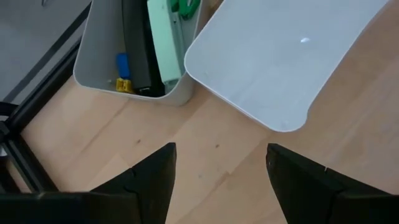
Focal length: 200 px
camera to the grey bin near <135, 68> distance pls
26.8 cm.
Estimate the distance from the camera to pixel <231, 205>.
25.9 cm.
Okay, pixel <348, 181> versus pixel <246, 212>: which one's closer to the camera?
Pixel <348, 181>.
Give me the direct distance from the grey bin near <135, 68> to pixel <246, 212>.
23.5 cm.
Which of pixel <289, 147> or pixel <37, 20> is the shorter distance from the camera?
Pixel <289, 147>.
What's the distance from my viewpoint to pixel <305, 133>?
25.5 cm.
What's the distance to pixel <69, 30> from the camera position?
152.8 cm.
